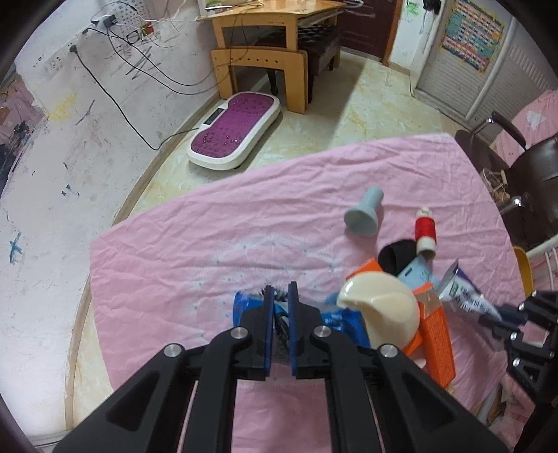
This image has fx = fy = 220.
The distance from the camera to the spot at pixel (386, 101) is 1.357 metres.
The segment joining the spot at pixel (306, 390) and the spot at pixel (243, 115) has a length of 1.322 metres.
Looking through the camera, the spot at pixel (181, 277) is about 0.188 metres away.
When the spot at pixel (306, 390) and the spot at pixel (311, 88) are compared by distance to the camera, the closer is the spot at pixel (306, 390).
The distance separating the spot at pixel (311, 88) and the spot at pixel (215, 107) is roughly 0.714 metres.
The depth of the spot at pixel (264, 78) is 1.449 metres.
The spot at pixel (243, 115) is at a depth of 1.121 metres.
The spot at pixel (215, 107) has a depth from the camera of 1.326 metres.
